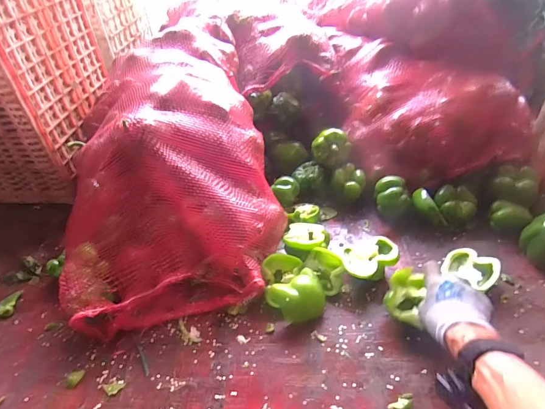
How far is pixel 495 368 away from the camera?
381 millimetres

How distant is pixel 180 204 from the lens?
63.5 centimetres

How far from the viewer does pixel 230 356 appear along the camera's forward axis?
53.7 centimetres

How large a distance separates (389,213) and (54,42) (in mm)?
863

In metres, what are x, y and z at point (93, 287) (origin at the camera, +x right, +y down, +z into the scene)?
(-0.291, 0.134, 0.540)

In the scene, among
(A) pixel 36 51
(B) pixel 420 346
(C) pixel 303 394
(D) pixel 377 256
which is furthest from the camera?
(A) pixel 36 51

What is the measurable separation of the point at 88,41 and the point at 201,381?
3.015 feet

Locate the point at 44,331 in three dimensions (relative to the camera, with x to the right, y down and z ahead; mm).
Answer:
(-402, 224, 579)

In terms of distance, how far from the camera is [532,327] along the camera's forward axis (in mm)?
581

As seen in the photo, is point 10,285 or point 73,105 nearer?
point 10,285

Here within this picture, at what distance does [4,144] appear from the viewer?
0.757 m

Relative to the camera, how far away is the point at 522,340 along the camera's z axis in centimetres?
56.6

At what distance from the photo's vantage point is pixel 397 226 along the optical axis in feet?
2.429

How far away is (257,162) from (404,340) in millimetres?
388

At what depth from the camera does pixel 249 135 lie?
672mm

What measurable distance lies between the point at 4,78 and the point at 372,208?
0.821 meters

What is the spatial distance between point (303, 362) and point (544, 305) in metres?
0.405

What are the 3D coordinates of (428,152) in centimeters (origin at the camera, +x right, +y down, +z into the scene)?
(32.1, -10.8, 76.0)

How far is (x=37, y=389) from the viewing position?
50.6 cm

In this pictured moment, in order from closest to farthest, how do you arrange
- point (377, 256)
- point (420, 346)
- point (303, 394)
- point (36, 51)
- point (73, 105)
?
1. point (303, 394)
2. point (420, 346)
3. point (377, 256)
4. point (36, 51)
5. point (73, 105)

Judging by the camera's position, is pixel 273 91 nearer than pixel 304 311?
No

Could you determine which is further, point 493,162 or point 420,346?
point 493,162

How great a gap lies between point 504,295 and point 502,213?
179mm
